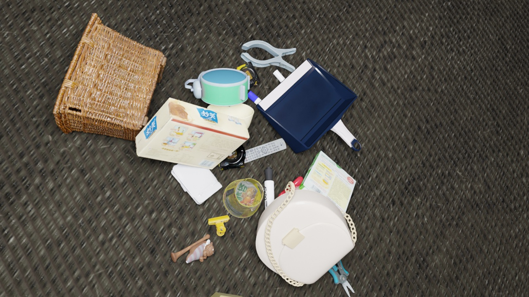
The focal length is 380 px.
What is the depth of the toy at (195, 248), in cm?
89.1
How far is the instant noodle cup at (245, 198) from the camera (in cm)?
92.1
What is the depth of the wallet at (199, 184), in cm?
94.2
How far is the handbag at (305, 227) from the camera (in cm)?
90.2
